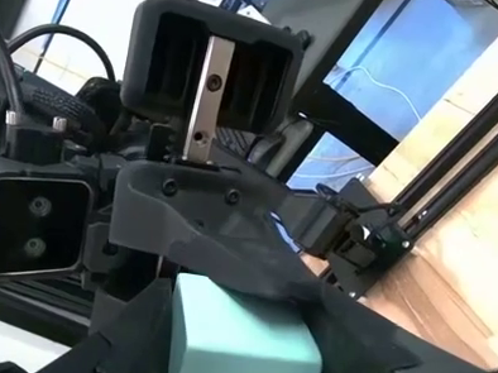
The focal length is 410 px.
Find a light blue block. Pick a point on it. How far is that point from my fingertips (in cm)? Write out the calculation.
Where the fingertips would meet: at (236, 295), depth ~ 10.9 cm
Light blue block: at (245, 363), depth ~ 8.2 cm
Forward = object depth - fingertip depth = 8.2 - 10.9 = -2.7 cm
Right of the fingertips ~ -0.1 cm
Down from the fingertips ~ 0.9 cm
Straight-line distance = sqrt(forward**2 + right**2 + down**2) = sqrt((-2.7)**2 + (-0.1)**2 + 0.9**2) = 2.8 cm
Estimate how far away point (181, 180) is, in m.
0.157
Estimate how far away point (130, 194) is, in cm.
14.1
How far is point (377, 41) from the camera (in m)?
2.809
